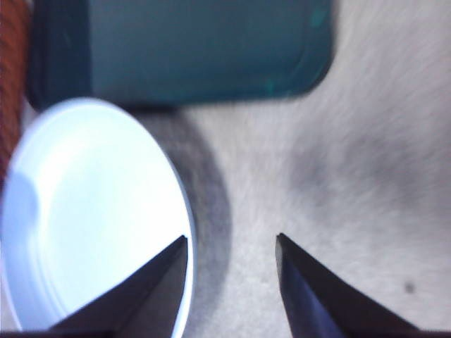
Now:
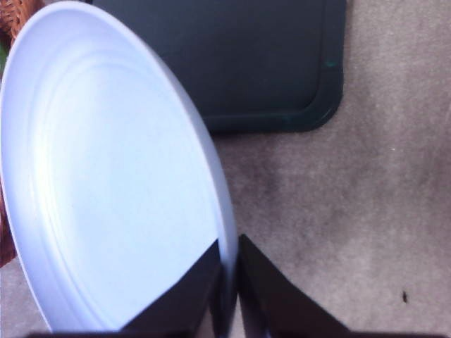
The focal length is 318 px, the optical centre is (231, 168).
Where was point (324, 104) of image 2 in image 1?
[313, 65]
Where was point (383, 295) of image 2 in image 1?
[383, 284]
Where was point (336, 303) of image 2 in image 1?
hidden
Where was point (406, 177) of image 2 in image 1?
[410, 149]
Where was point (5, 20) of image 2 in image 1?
out of view
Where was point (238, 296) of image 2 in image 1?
on the gripper
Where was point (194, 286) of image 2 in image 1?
on the gripper
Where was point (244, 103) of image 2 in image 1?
[222, 69]
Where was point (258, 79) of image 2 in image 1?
[236, 39]
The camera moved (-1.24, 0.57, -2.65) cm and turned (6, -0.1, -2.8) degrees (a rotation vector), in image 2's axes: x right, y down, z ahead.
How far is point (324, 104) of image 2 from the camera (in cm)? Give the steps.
Same point in image 1: (313, 65)
Lens distortion: small
Without the rotation = (313, 65) rotated by (-6, 0.1, 2.8) degrees = (315, 105)
Shift in x = 315 - 324 = -9 px, too small to triangulate
Depth by eye ≈ 19.2 cm
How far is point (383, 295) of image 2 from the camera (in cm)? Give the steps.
Same point in image 1: (383, 284)
Lens distortion: small
Without the rotation = (383, 284) rotated by (-6, 0.1, 2.8) degrees = (384, 331)
Shift in y = 331 - 295 = 36 px
Pixels from centre = 331 - 168 = 163 px
Depth = (focal length · move down - pixels from centre · move ahead) / shift = (318 · 0.57 - 163 · (-2.65)) / 36 = (181.26 - (-431.95)) / 36 = 613.21 / 36 = 17.0 cm
